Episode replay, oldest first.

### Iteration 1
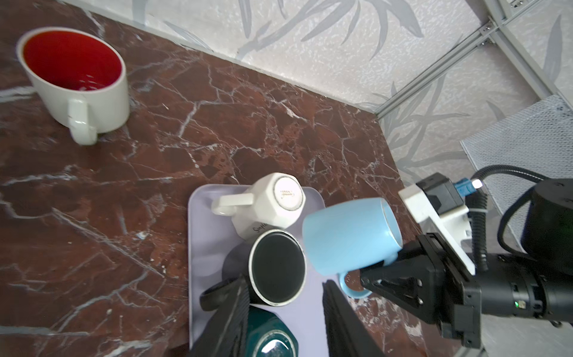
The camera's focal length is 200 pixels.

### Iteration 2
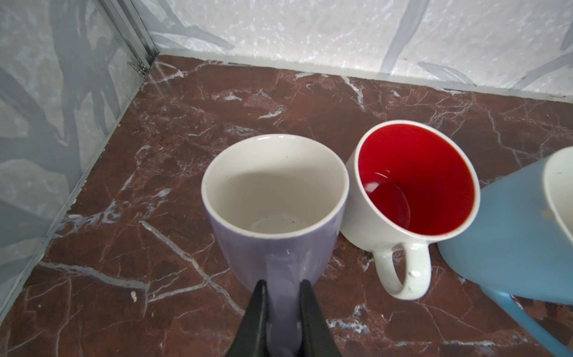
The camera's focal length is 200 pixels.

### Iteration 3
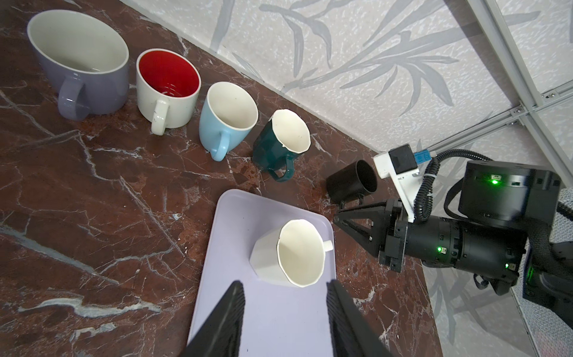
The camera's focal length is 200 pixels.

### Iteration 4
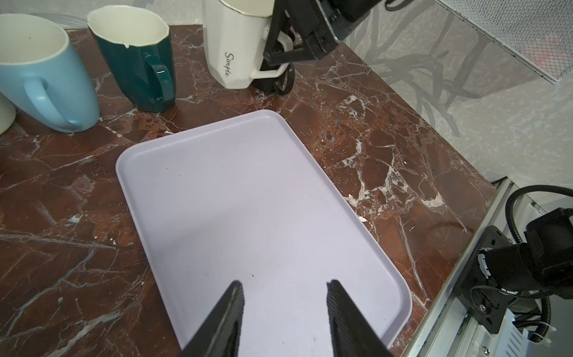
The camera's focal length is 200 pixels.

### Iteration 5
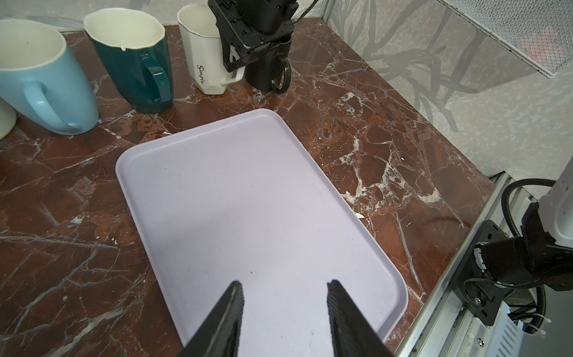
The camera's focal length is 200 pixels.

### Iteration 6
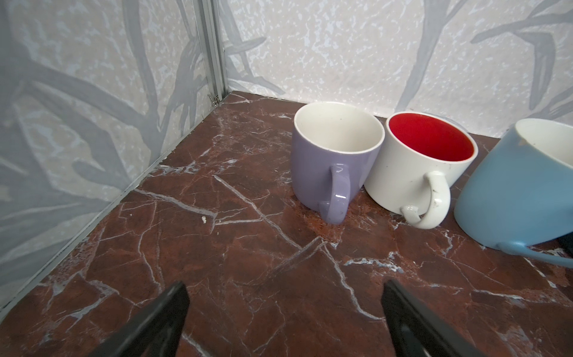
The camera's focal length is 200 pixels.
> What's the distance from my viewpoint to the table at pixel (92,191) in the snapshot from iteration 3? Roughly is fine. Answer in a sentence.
The camera is 27 centimeters from the table at pixel (92,191) in the snapshot from iteration 3.
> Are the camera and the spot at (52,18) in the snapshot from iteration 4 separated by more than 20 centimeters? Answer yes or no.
yes
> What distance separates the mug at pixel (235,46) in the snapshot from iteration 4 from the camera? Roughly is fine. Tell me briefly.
Roughly 26 centimeters from the viewpoint.
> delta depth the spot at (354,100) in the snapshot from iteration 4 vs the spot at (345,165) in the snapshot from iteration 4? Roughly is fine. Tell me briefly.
by 12 centimeters
